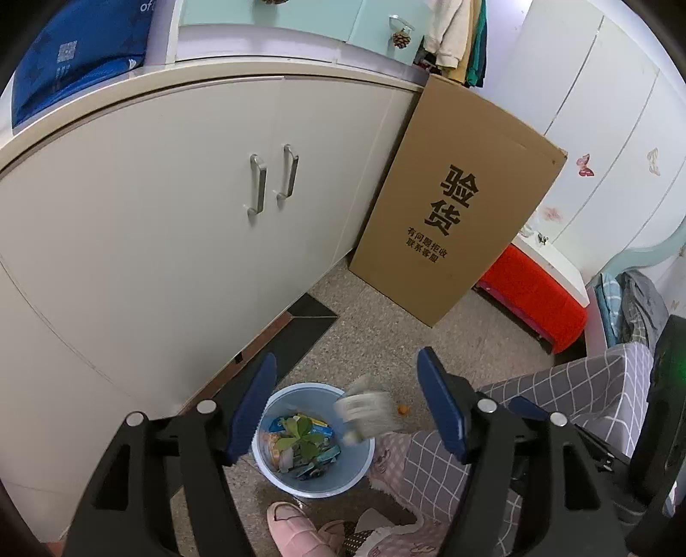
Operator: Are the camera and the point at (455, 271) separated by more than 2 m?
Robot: No
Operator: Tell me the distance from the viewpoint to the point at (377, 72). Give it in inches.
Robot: 21.7 in
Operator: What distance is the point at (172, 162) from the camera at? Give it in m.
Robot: 0.213 m
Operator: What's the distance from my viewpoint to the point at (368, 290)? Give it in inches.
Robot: 42.2 in
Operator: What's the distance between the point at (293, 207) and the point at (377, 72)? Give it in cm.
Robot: 47.8 cm
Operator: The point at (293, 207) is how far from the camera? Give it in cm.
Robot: 49.9 cm
